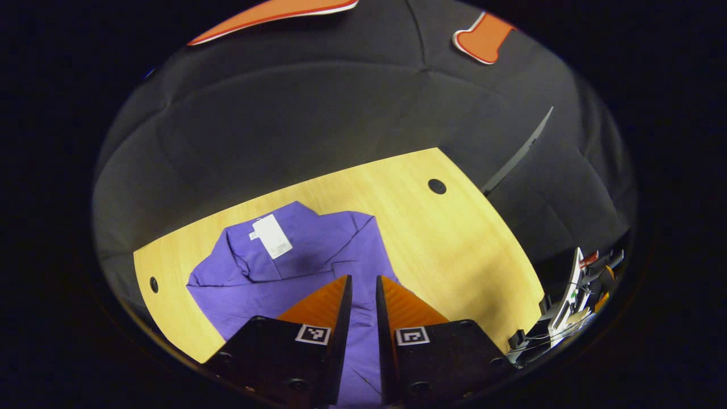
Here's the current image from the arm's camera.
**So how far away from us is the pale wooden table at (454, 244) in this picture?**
I'd estimate 0.384 meters.

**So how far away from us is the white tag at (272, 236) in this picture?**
I'd estimate 0.338 meters.

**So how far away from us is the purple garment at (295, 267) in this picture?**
I'd estimate 0.311 meters.

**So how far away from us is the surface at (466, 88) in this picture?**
I'd estimate 0.247 meters.

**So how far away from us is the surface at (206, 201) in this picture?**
I'd estimate 0.283 meters.

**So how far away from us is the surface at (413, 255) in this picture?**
I'd estimate 0.360 meters.

